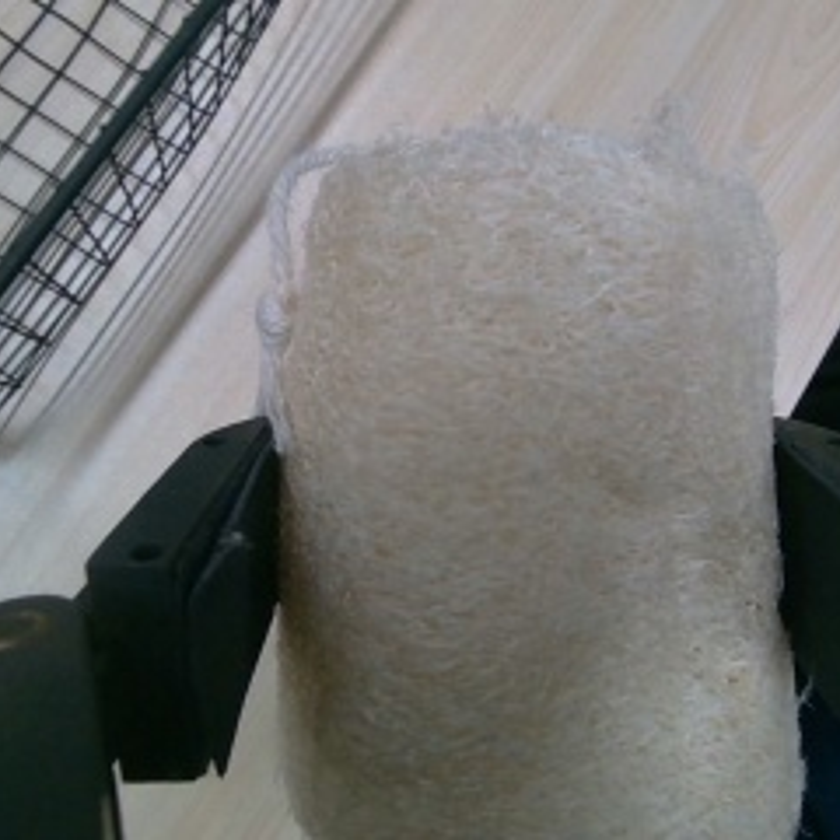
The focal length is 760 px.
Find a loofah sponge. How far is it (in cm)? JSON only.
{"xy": [519, 306], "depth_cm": 7.9}
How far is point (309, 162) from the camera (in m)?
0.228
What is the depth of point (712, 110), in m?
0.268
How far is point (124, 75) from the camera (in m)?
0.211
